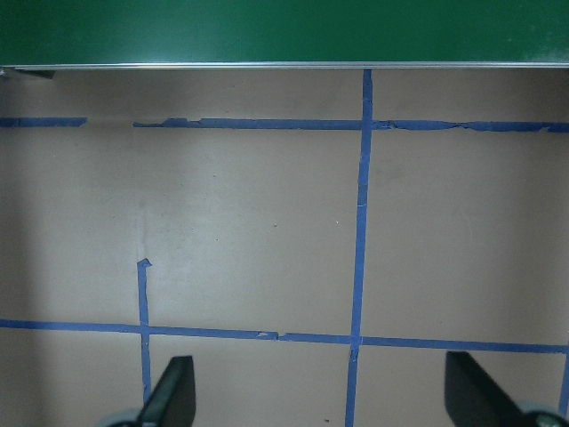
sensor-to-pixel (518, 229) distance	441 mm
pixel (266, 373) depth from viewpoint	489 mm
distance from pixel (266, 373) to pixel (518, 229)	327 mm
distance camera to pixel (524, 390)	471 mm
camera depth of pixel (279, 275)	467 mm
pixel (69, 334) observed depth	498 mm
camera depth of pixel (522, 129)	423 mm
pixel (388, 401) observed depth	484 mm
